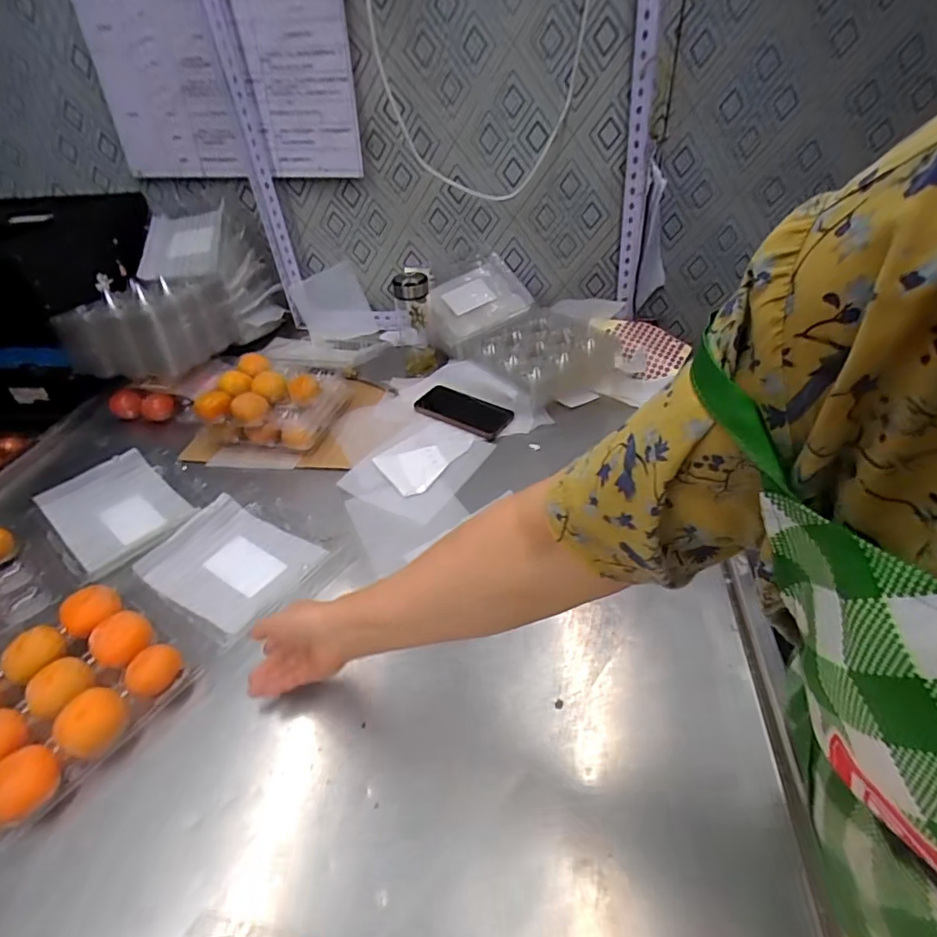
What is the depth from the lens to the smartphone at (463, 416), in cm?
90.6
